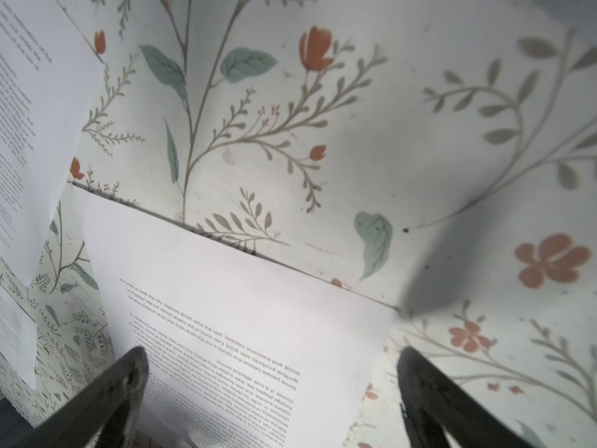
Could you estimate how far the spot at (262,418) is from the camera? 17.8 centimetres
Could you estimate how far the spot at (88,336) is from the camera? 24.6 centimetres
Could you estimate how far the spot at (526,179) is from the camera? 7.7 centimetres
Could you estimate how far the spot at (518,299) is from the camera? 9.0 centimetres
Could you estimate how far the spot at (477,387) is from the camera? 10.8 centimetres
